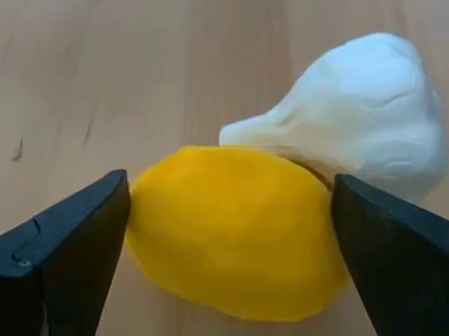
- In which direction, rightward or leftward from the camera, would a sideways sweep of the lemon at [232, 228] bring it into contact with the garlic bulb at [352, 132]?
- Rightward.
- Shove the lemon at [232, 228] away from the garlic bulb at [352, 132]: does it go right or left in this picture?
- Left.
